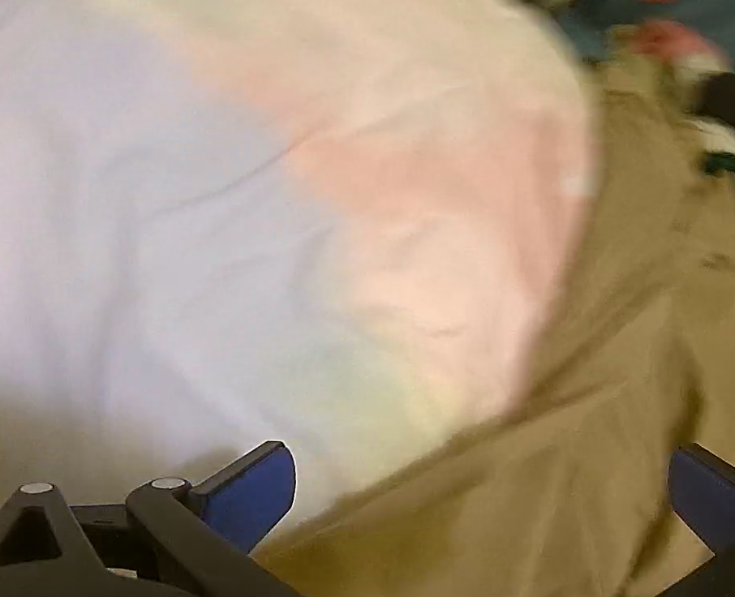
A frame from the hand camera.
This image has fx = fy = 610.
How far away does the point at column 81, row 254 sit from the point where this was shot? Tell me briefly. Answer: The point at column 81, row 254 lies at roughly 0.208 m from the camera.
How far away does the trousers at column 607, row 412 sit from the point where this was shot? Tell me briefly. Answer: The trousers at column 607, row 412 lies at roughly 0.302 m from the camera.
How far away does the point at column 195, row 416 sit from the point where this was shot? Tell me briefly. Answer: The point at column 195, row 416 lies at roughly 0.207 m from the camera.
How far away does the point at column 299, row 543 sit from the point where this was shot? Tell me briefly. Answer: The point at column 299, row 543 lies at roughly 0.205 m from the camera.
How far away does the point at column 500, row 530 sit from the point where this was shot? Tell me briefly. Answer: The point at column 500, row 530 lies at roughly 0.240 m from the camera.
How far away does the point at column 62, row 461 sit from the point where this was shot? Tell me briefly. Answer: The point at column 62, row 461 lies at roughly 0.181 m from the camera.
